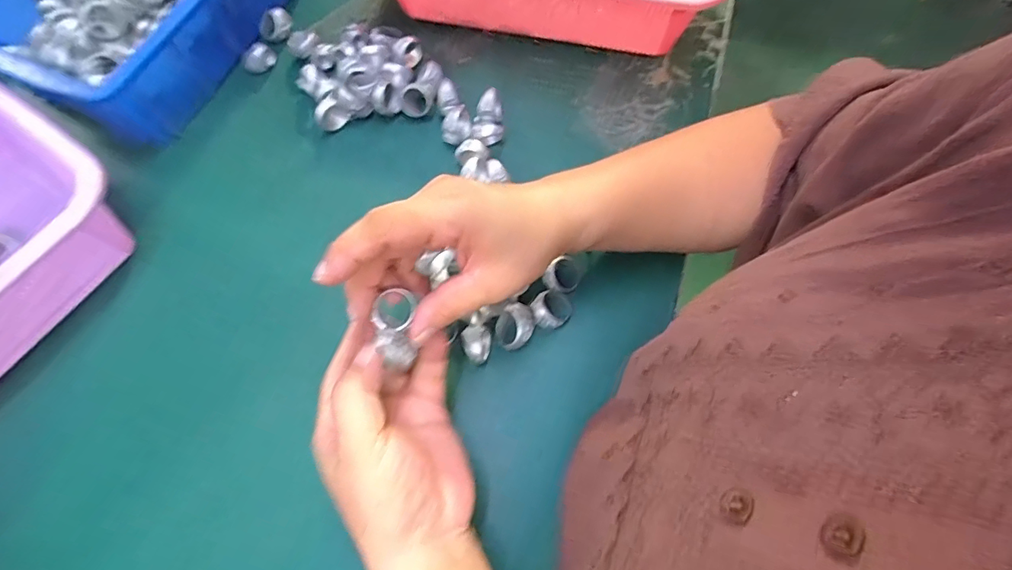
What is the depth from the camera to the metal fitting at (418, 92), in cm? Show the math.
Edges: (440, 67), (402, 112)
Actual size across the line of sight ≈ 5.0 cm
Size in the image = √((440 − 402)² + (112 − 67)²) = 59 px
Focal length ≈ 480 px
Depth = focal length × actual size ÷ size in the image = 480 × 5.0 ÷ 59 = 40.7 cm
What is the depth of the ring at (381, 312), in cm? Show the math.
Edges: (372, 306), (416, 306)
Actual size across the line of sight ≈ 2.3 cm
Size in the image = 416 − 372 = 44 px
Depth = focal length × actual size ÷ size in the image = 480 × 2.3 ÷ 44 = 25.1 cm
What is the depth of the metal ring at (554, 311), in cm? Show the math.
Edges: (530, 308), (572, 308)
Actual size across the line of sight ≈ 2.9 cm
Size in the image = 572 − 530 = 42 px
Depth = focal length × actual size ÷ size in the image = 480 × 2.9 ÷ 42 = 33.1 cm
